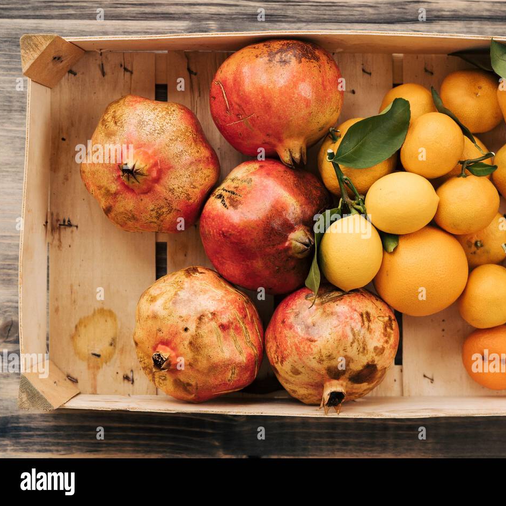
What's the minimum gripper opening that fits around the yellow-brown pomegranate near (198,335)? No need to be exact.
The yellow-brown pomegranate near (198,335): about 10 cm.
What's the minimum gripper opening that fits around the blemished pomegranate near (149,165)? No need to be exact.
The blemished pomegranate near (149,165): about 11 cm.
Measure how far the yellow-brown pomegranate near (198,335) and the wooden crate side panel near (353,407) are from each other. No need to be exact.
roughly 13 cm
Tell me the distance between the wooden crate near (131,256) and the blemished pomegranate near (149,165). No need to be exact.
That's roughly 10 cm.
